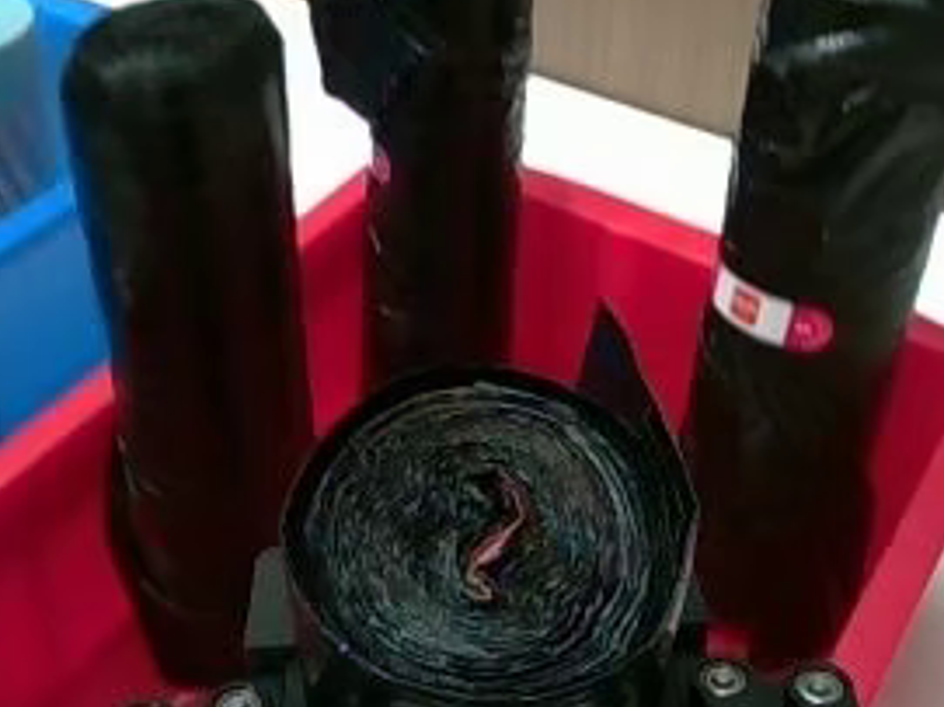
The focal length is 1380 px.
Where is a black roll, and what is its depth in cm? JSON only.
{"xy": [172, 88], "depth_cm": 23.9}
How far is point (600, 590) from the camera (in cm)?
13.2
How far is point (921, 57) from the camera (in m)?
0.264
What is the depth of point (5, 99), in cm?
41.8
